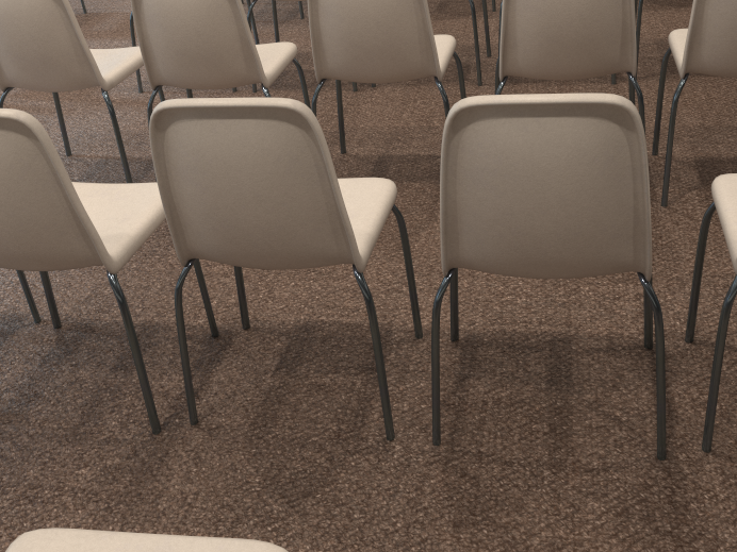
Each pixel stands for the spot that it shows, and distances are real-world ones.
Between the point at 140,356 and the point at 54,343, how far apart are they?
24.2 inches

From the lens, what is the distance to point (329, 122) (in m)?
4.04

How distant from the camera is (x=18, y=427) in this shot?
245 centimetres

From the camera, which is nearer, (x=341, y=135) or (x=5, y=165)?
(x=5, y=165)

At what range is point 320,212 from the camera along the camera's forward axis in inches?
77.6

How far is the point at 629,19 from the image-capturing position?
2.83 meters

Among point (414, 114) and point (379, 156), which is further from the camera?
point (414, 114)

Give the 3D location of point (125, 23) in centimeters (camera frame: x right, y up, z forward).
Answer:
(-155, 161, 580)

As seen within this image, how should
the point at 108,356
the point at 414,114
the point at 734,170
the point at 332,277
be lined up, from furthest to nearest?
the point at 414,114 → the point at 734,170 → the point at 332,277 → the point at 108,356

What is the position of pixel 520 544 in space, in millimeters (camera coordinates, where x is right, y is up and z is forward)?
(310, -544, 1984)

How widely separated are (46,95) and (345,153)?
1903 millimetres

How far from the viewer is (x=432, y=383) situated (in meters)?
2.17

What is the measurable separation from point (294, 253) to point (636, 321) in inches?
41.9

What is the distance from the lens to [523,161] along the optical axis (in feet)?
5.74

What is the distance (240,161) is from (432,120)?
2188mm

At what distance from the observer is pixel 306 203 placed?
1.95 meters

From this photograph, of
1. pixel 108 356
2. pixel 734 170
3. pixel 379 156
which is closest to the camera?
pixel 108 356

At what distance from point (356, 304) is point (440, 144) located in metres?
1.17

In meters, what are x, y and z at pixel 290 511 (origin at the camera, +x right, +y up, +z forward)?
(-0.17, -0.51, 2.12)

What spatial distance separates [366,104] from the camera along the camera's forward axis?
4.19 metres

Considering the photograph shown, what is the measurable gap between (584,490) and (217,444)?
0.87m

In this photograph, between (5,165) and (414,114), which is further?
(414,114)

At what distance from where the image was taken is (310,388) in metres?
2.47
